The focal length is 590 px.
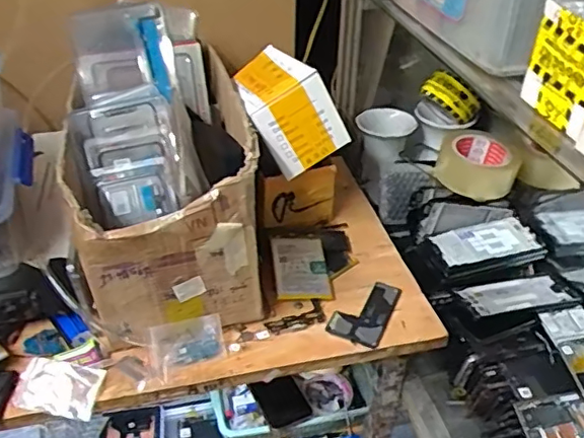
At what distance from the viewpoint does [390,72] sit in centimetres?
127.0

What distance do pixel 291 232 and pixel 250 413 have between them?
0.368 m

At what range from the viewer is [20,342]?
605mm

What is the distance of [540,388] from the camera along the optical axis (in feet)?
2.319

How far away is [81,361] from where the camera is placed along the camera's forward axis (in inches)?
22.61

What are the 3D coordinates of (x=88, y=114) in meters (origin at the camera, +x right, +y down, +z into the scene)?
(-0.216, -0.112, 0.627)

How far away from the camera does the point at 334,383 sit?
1.016 m

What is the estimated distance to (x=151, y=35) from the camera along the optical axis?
698 millimetres

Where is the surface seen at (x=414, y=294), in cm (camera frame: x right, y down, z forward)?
(14.5, 9.0, 69.6)

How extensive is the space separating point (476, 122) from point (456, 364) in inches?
15.01

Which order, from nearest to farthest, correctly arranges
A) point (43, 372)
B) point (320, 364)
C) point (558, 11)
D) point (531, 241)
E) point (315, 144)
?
1. point (558, 11)
2. point (43, 372)
3. point (320, 364)
4. point (315, 144)
5. point (531, 241)

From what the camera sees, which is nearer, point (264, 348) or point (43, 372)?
point (43, 372)

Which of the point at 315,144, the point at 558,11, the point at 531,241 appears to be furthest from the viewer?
the point at 531,241

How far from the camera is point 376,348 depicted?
2.073 ft

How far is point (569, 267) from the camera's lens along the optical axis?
2.754 feet

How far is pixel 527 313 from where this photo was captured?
30.19 inches

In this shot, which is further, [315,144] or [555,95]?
[315,144]

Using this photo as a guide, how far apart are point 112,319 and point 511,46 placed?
0.484 m

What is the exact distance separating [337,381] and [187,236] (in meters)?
0.567

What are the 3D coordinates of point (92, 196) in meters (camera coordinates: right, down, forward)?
(-0.216, -0.025, 0.638)

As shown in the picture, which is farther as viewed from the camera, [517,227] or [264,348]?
[517,227]

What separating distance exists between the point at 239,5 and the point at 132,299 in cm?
75.9

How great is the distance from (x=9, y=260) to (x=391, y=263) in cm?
43.2
